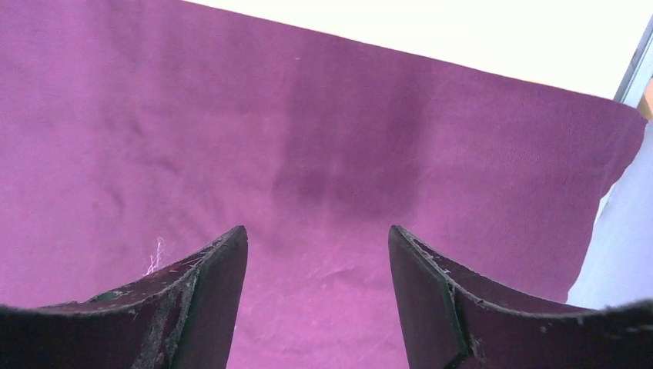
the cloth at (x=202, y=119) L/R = Left.
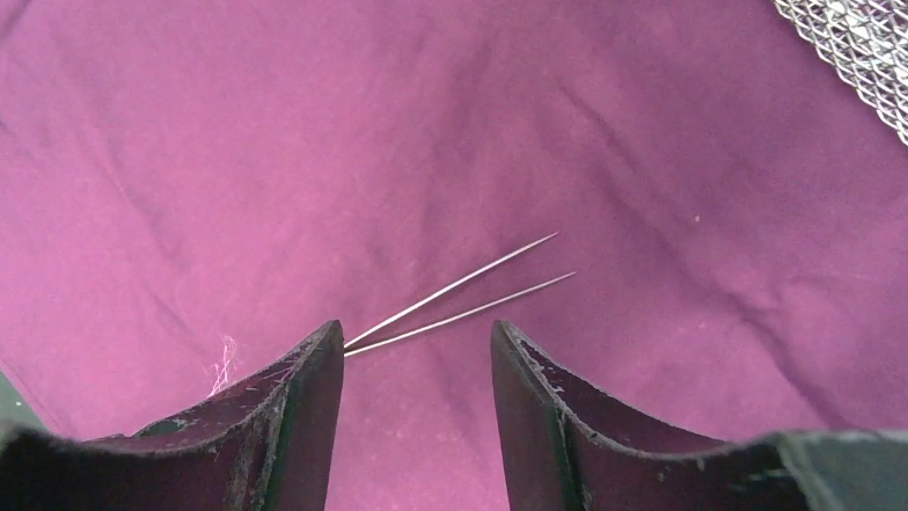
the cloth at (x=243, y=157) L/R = Left.
